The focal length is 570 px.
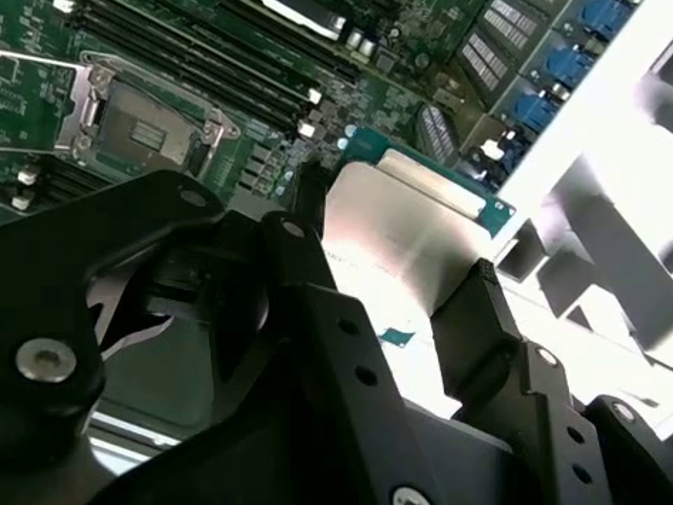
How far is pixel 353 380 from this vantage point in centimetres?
7.9

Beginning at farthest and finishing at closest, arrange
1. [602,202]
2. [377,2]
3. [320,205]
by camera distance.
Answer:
[602,202], [377,2], [320,205]

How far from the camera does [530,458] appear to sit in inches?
3.56

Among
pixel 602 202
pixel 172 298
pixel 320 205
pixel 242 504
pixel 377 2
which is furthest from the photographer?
pixel 602 202

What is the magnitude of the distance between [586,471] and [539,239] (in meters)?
0.32

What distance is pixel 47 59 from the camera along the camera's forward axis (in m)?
0.31

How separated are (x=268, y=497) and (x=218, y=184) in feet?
1.07

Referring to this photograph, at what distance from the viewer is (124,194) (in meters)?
0.10

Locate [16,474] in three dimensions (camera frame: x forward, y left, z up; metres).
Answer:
(0.063, 0.037, -0.025)

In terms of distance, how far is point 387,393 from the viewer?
0.264ft

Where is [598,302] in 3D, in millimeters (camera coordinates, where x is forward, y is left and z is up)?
(440, -205, -39)

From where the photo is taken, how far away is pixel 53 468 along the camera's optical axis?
0.213ft

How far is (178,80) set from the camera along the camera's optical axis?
1.130ft

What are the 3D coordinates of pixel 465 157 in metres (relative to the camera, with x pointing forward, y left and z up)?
(0.253, -0.057, 0.042)

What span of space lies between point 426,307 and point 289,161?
239mm

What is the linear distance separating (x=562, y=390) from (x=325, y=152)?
280 mm

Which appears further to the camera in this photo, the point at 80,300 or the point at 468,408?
the point at 468,408

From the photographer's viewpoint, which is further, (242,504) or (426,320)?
(426,320)

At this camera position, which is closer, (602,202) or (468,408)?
(468,408)

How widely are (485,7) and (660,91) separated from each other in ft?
0.42

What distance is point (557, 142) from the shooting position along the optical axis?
20.4 cm

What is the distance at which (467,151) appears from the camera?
0.25m

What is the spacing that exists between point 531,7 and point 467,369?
0.19 meters
